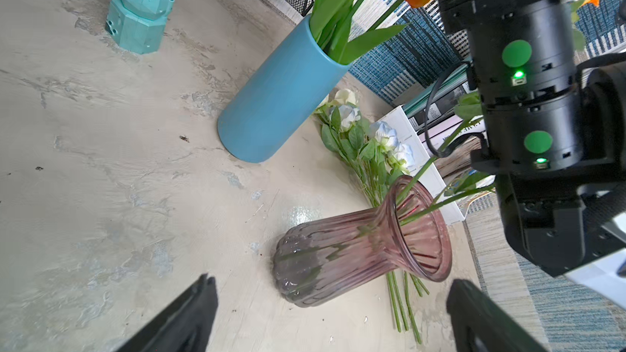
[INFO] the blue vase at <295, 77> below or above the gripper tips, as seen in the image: above
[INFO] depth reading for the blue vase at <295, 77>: 27.9 centimetres
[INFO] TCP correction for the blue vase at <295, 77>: 4.4 centimetres left, 2.6 centimetres up
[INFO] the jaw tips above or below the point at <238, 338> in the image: above
